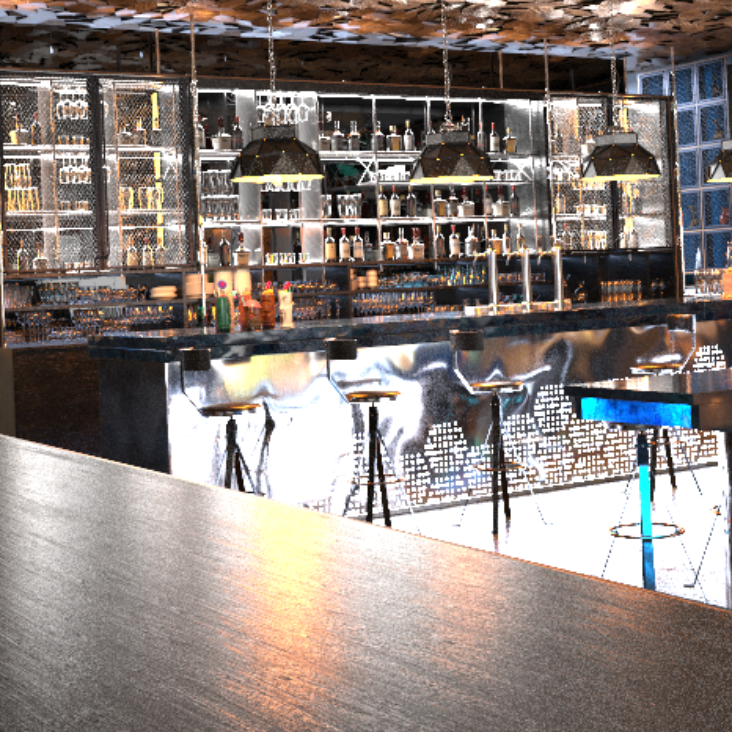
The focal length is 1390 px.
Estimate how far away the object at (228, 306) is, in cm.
826.4
